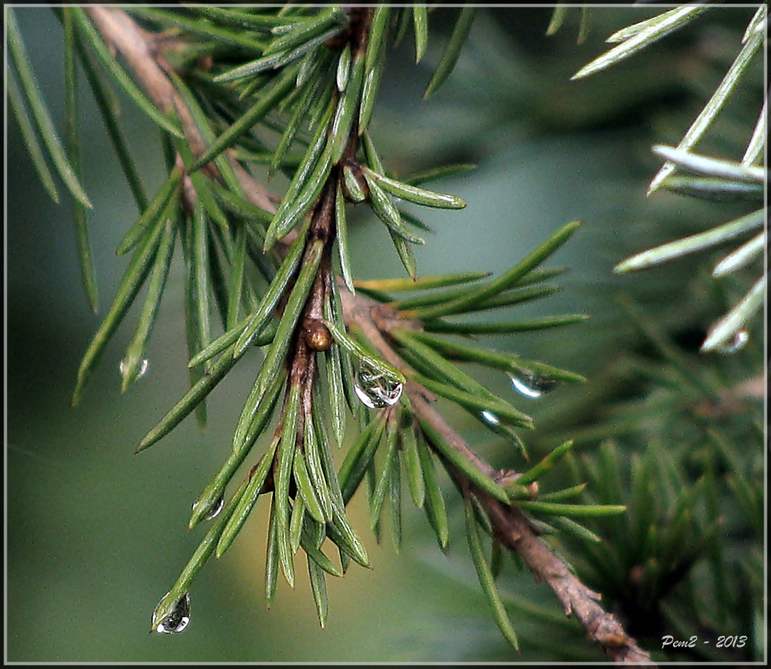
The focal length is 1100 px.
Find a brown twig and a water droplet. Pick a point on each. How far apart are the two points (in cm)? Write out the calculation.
Brown twig: pixel (503, 512), depth ≈ 12.1 cm
Water droplet: pixel (376, 387), depth ≈ 11.0 cm
Offset in the image plane ≈ 2.0 cm
Depth offset = 12.1 - 11.0 = 1.1 cm
Straight-line distance = √(offset in the image plane² + depth offset²) = √(2.0² + 1.1²) = 2.3 cm
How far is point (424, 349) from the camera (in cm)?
12.4
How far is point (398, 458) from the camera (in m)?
0.125
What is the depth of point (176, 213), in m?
0.132
